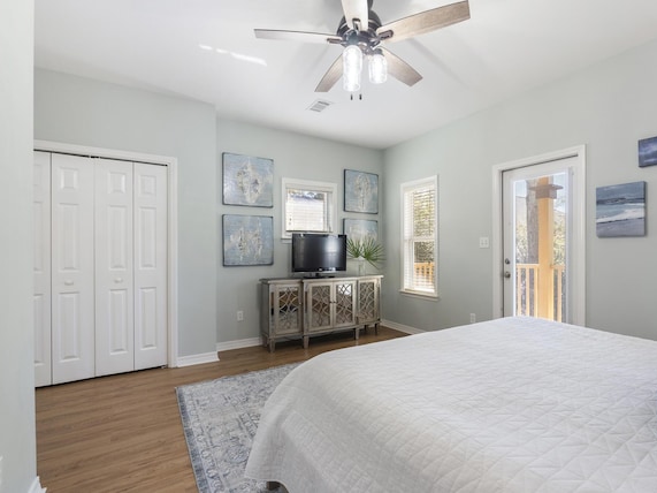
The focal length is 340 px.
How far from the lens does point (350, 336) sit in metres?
4.47

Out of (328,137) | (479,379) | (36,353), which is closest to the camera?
(479,379)

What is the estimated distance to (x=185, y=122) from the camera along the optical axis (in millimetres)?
3461

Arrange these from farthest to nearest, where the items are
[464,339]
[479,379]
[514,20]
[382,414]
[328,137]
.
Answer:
[328,137]
[514,20]
[464,339]
[479,379]
[382,414]

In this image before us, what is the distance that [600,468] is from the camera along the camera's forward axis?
0.71 m

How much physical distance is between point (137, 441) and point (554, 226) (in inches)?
143

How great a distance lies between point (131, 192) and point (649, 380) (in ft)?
12.5

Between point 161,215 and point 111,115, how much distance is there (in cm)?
98

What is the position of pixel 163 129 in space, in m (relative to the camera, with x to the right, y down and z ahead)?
(-1.61, -1.14, 3.36)

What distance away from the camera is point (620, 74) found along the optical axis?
2522 mm

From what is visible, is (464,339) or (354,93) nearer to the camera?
(464,339)

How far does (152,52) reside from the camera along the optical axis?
8.61 feet

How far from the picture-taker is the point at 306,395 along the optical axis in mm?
1366

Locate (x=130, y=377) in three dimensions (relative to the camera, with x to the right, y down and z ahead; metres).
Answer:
(-1.80, 1.19, 3.15)

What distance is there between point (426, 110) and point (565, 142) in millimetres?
1384

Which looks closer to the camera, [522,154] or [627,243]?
[627,243]

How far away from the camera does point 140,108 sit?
3258mm

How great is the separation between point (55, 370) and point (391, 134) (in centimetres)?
431

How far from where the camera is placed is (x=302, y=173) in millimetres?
4473

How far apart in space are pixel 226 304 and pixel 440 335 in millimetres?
2811

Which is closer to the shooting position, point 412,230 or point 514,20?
point 514,20

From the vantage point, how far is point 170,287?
340 centimetres

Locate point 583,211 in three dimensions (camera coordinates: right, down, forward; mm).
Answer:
(2162, -296, 2766)
